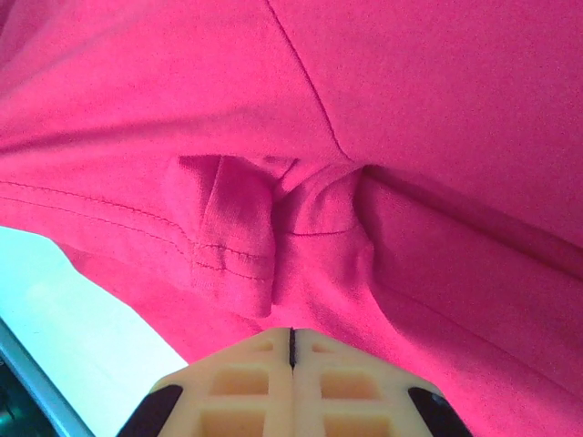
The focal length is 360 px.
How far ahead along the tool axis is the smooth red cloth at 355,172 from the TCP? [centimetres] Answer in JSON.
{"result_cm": 2.6}

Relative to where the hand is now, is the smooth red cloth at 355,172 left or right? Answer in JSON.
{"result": "right"}

